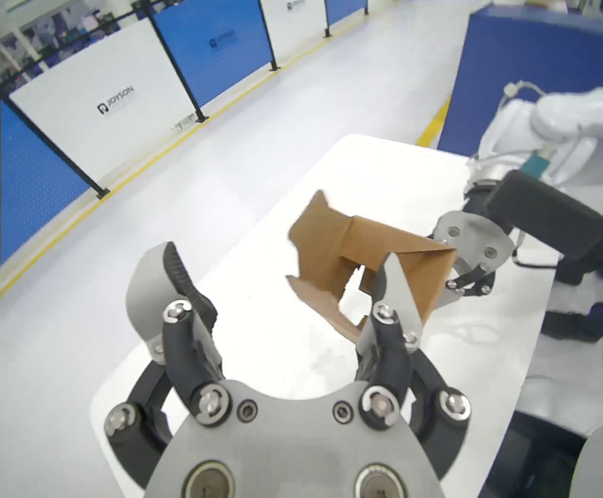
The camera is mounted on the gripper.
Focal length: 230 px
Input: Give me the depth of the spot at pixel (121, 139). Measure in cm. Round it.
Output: Approximately 218 cm.
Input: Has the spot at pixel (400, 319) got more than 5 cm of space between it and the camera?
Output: Yes.
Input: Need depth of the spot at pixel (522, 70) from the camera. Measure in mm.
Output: Approximately 842 mm.
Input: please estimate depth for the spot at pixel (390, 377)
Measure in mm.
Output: Approximately 69 mm.
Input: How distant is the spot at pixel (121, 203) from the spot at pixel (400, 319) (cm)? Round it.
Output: Approximately 264 cm.
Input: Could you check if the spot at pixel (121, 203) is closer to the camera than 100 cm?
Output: No.
